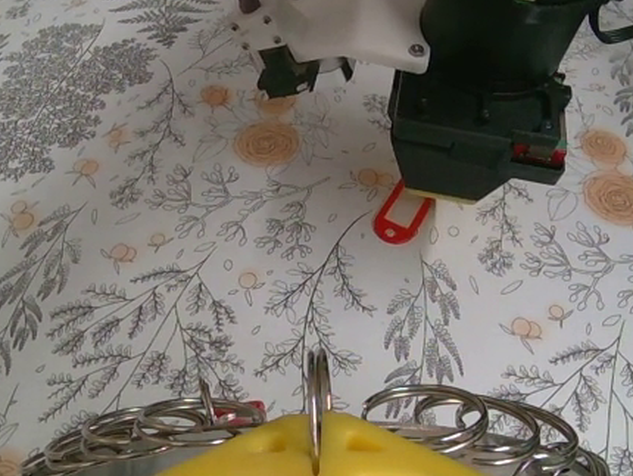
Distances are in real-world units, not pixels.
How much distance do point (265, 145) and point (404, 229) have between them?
10.0cm

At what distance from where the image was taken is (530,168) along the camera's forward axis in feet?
0.714

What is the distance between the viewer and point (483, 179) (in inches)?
10.14

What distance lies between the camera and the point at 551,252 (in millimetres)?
298

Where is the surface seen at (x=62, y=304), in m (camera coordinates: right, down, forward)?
(-0.124, 0.032, 0.276)

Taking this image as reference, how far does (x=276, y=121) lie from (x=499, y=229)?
148mm

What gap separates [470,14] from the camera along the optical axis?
195 mm

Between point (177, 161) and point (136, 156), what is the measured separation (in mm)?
25

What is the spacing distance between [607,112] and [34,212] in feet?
1.144

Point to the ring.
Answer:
[433,397]

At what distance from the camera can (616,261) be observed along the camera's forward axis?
0.294m

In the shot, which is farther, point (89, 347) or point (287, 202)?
point (287, 202)

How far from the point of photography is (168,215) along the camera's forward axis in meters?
0.309

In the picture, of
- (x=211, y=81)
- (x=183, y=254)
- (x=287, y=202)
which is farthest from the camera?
(x=211, y=81)

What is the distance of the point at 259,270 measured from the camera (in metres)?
0.289

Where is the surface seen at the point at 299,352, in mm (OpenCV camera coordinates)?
(-8, 52, 262)

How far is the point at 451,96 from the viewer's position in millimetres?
215

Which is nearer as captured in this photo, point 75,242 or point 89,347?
point 89,347
